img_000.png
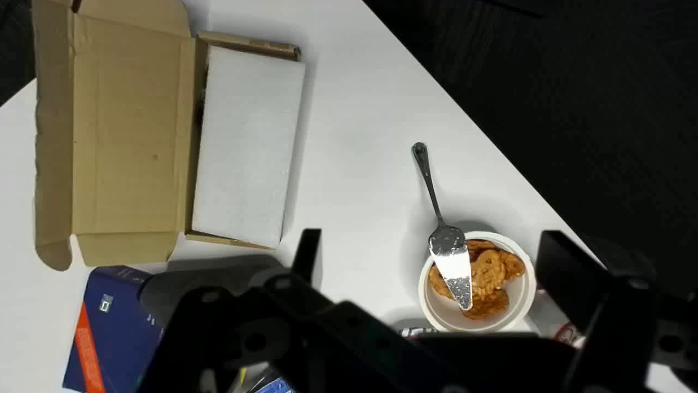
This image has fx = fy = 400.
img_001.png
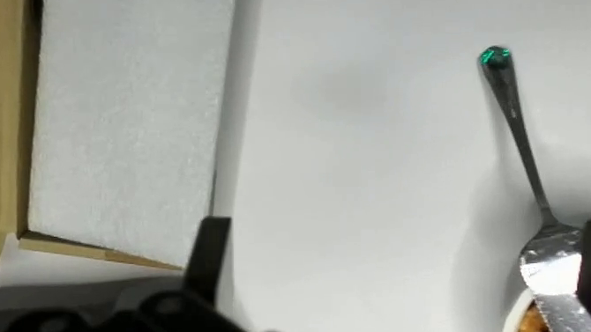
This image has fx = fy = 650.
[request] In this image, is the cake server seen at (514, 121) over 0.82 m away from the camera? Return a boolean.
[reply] false
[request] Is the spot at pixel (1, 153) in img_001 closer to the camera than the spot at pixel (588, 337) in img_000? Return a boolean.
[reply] false
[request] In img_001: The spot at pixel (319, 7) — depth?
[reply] ~0.424 m
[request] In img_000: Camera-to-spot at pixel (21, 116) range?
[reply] ~0.543 m
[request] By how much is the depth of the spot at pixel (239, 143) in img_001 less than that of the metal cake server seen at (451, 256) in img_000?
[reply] 0.076 m
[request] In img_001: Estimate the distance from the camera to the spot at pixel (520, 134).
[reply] ~0.419 m
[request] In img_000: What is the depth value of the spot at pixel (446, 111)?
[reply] ~0.545 m
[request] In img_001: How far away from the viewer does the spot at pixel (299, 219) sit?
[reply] ~0.455 m
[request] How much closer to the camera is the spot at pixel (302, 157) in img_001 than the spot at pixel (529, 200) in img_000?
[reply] 0.124 m
